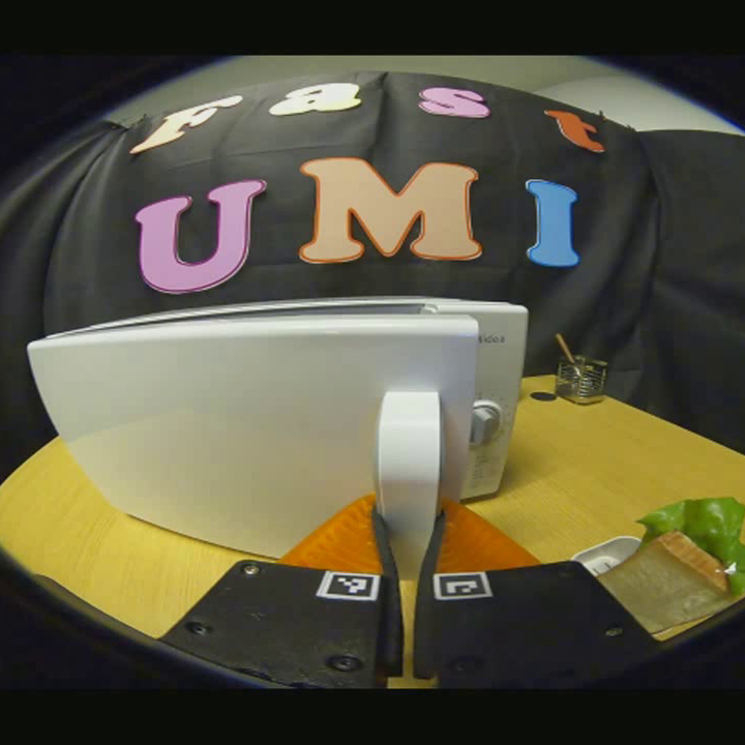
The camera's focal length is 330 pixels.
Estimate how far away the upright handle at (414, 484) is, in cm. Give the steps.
Physical span ≈ 2.4 cm
Opposite edges: (375, 483), (440, 485)
Span in the image = sqrt((440 - 375)^2 + (485 - 483)^2) = 65 px
Distance from the camera = focal length * physical span / span in the image = 330 * 2.4 / 65 = 12.2 cm
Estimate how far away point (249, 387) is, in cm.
14.3
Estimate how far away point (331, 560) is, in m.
0.088
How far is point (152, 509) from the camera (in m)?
0.189
